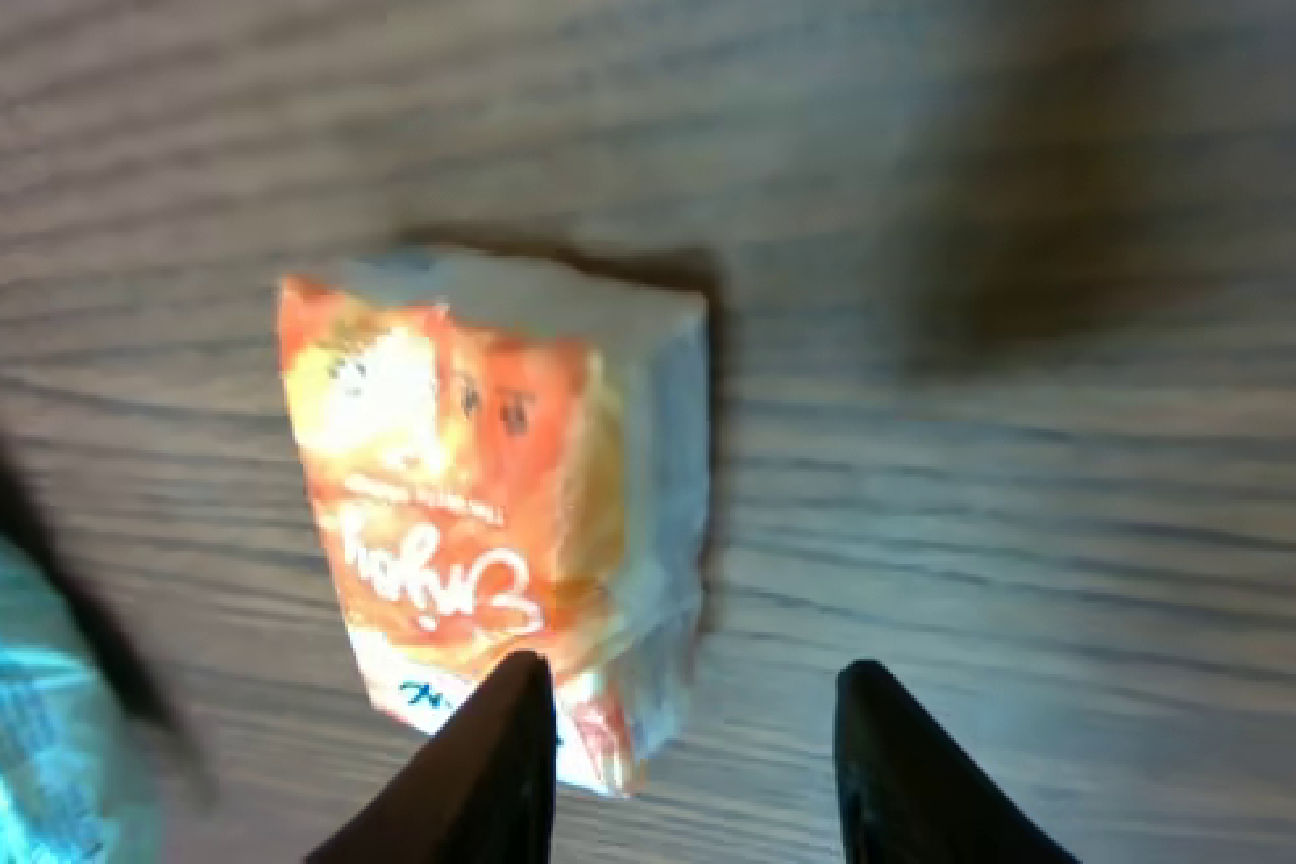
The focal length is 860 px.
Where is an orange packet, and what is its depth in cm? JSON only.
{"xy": [499, 375], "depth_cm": 9.8}
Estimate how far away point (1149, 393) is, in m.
0.109
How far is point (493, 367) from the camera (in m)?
0.098
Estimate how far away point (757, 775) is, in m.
0.157
